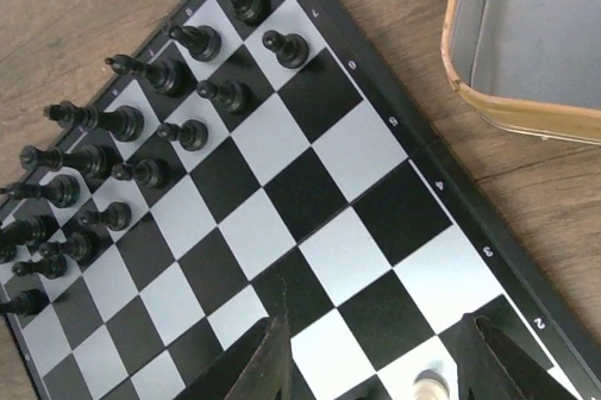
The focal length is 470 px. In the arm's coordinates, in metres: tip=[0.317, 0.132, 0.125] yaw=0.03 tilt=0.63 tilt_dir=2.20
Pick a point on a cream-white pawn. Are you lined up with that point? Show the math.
Cream-white pawn: pixel (430, 392)
Where the gripper would land if lowered vertically: (463, 282)
Offset right in the picture ≈ -0.012 m
Offset up in the picture ≈ -0.043 m
Picture right, in the arm's axes = (cos(yaw), sin(yaw)) = (cos(0.03), sin(0.03)) = (1.000, 0.030)
Picture up, in the arm's axes = (-sin(yaw), cos(yaw)) = (-0.030, 1.000)
Move = offset right * picture right + offset up * picture up = -0.012 * (1.000, 0.030) + (-0.043) * (-0.030, 1.000) = (-0.011, -0.043) m
Target = tip + move = (0.317, 0.132) + (-0.011, -0.043) = (0.306, 0.089) m
Distance to move = sqrt((-0.011)^2 + (-0.043)^2) = 0.044 m
Lined up (within 0.02 m)? 0.044 >= 0.02, so no
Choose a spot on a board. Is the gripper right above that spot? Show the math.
Board: pixel (326, 211)
Where the gripper would land if lowered vertically: (463, 282)
Offset right in the picture ≈ -0.059 m
Offset up in the picture ≈ 0.027 m
Picture right, in the arm's axes = (cos(yaw), sin(yaw)) = (cos(0.03), sin(0.03)) = (1.000, 0.030)
Picture up, in the arm's axes = (-sin(yaw), cos(yaw)) = (-0.030, 1.000)
Move = offset right * picture right + offset up * picture up = -0.059 * (1.000, 0.030) + 0.027 * (-0.030, 1.000) = (-0.060, 0.025) m
Target = tip + move = (0.317, 0.132) + (-0.060, 0.025) = (0.257, 0.157) m
Distance to move = sqrt((-0.060)^2 + 0.025^2) = 0.065 m
Lined up (within 0.02 m)? 0.065 >= 0.02, so no
